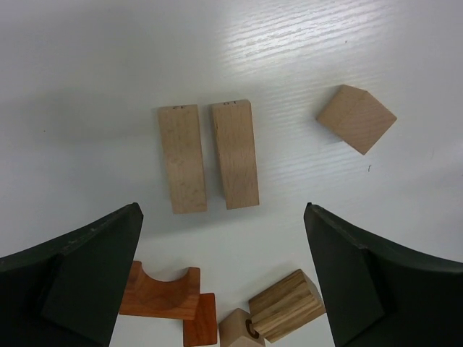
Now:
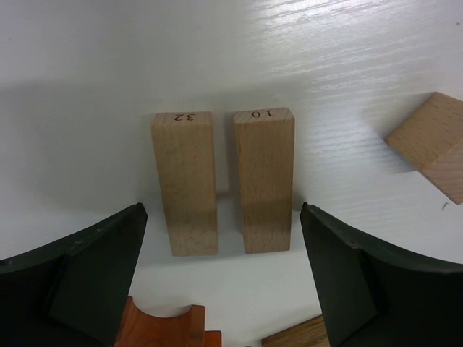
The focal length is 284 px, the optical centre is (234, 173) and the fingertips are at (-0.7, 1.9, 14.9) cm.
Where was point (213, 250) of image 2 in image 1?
[203, 207]
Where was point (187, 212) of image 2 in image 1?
[182, 175]
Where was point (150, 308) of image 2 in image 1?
[155, 272]
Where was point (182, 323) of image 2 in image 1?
[181, 286]
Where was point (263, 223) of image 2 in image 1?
[238, 182]
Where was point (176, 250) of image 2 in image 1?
[176, 208]
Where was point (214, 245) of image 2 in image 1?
[204, 203]
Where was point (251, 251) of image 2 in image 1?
[231, 207]
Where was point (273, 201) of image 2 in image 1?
[242, 162]
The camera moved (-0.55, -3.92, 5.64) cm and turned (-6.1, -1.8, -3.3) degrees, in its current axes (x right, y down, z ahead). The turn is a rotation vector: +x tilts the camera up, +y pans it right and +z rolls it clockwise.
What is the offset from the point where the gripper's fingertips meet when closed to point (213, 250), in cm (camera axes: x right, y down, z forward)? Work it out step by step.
Same point in image 1: (203, 207)
Lens distortion: small
With the camera's turn undone = (203, 207) rotated by (6.1, 1.8, 3.3) degrees = (211, 175)
Shift in y = 175 - 250 = -75 px
Pixels from centre = 175 - 173 = 2 px
Depth = (focal length · move down - pixels from centre · move ahead) / shift = (284 · (-3.92) - 2 · 5.64) / (-75) = (-1113.28 - 11.28) / (-75) = -1124.56 / (-75) = 15.0 cm
Right of the camera = (x - centre x) · depth / focal length = (213 - 234) · 15.0 / 284 = -1.1 cm
Down from the camera = (y - centre y) · depth / focal length = (250 - 173) · 15.0 / 284 = 4.1 cm
Offset = (right, down, depth) - fingertips = (-1.1, 4.1, 15.0) - (-0.7, 1.9, 14.9) = (-0.4, 2.2, 0.1) cm
If I closed now, would that point be between the fingertips? maybe
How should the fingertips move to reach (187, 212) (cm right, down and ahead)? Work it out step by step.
Same point in image 1: (182, 175)
Lens distortion: small
With the camera's turn undone = (182, 175) rotated by (6.1, 1.8, 3.3) degrees = (192, 142)
Shift in y = 142 - 212 = -70 px
Pixels from centre = 142 - 173 = -31 px
Depth = (focal length · move down - pixels from centre · move ahead) / shift = (284 · (-3.92) - (-31) · 5.64) / (-70) = (-1113.28 - (-174.84)) / (-70) = -938.44 / (-70) = 13.4 cm
Right of the camera = (x - centre x) · depth / focal length = (187 - 234) · 13.4 / 284 = -2.2 cm
Down from the camera = (y - centre y) · depth / focal length = (212 - 173) · 13.4 / 284 = 1.8 cm
Offset = (right, down, depth) - fingertips = (-2.2, 1.8, 13.4) - (-0.7, 1.9, 14.9) = (-1.5, -0.1, -1.5) cm
If I closed now, would that point be between the fingertips? maybe
